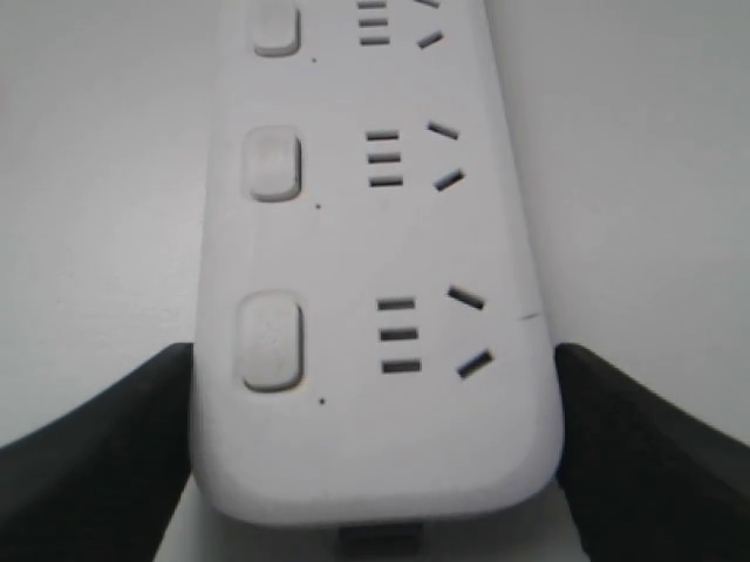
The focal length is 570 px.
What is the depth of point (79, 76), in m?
0.182
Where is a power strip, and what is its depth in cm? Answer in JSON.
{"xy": [376, 383], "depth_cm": 10.5}
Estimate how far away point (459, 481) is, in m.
0.098
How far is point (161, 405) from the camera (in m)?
0.097
